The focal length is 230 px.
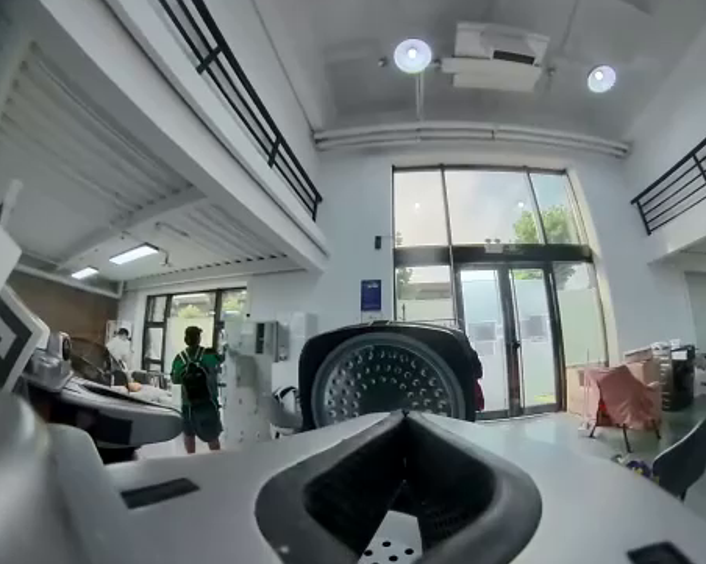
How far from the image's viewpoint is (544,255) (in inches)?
115.83

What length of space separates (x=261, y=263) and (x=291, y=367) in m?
1.81

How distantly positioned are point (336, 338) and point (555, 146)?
203.88 inches

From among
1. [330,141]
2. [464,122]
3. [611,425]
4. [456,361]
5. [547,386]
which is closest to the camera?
[456,361]

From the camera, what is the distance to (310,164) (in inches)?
151.37

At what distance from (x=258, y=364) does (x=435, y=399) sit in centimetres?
318.0

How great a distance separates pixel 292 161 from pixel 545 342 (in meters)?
4.44

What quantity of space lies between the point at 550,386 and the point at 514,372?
2.103 feet

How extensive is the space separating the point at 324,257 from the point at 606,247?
180.66 inches

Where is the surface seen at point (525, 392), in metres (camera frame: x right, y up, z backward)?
(2.390, -1.589, -2.548)

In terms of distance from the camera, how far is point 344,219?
378.9 centimetres

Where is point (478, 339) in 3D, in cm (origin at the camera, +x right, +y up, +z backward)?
(176.6, -82.4, -296.7)

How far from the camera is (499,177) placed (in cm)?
355.9

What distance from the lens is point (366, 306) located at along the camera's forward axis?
10.808 ft

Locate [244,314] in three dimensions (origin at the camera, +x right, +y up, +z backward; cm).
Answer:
(-159.9, -45.8, -343.1)

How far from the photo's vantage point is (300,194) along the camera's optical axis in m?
3.46

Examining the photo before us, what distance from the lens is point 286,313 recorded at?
359.4cm

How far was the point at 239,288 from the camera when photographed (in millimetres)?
4275

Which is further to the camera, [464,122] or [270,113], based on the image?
[464,122]

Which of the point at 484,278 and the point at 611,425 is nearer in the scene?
the point at 611,425

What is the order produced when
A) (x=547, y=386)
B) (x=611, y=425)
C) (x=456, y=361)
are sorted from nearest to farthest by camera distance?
(x=456, y=361) < (x=611, y=425) < (x=547, y=386)

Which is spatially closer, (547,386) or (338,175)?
(547,386)

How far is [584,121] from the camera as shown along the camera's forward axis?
9.435 ft
